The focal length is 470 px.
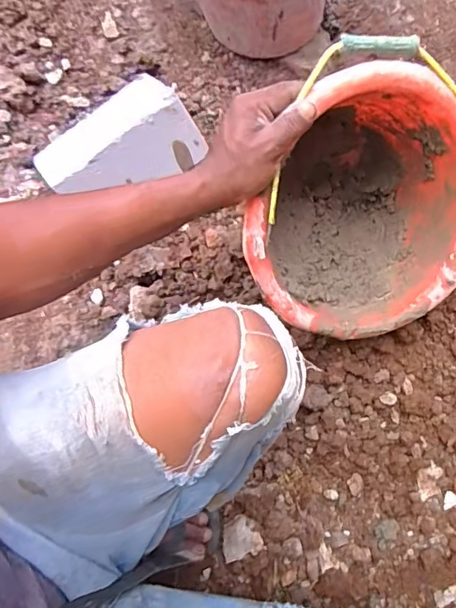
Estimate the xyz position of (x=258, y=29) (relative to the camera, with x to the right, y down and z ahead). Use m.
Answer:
(0.065, -0.409, 0.742)

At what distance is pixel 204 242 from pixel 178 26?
37.7 centimetres

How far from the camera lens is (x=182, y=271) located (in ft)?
2.372

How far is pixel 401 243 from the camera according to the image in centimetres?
62.3

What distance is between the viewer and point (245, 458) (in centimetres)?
38.7

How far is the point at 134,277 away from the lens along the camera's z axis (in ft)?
2.347

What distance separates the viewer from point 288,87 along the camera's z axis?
440mm

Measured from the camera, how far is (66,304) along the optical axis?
0.740 metres

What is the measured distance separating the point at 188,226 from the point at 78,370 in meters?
0.389

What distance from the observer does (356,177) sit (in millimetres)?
657

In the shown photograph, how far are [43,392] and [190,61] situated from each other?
2.082 feet

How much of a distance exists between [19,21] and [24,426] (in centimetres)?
71.0

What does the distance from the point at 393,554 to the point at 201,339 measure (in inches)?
19.66

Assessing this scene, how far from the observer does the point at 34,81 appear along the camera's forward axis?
0.837 meters

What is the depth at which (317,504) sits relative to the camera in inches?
25.75

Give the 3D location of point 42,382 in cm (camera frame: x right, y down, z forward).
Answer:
(-13.6, 6.7, 41.2)

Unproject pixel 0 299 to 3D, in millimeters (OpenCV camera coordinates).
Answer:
(-162, 1, 408)
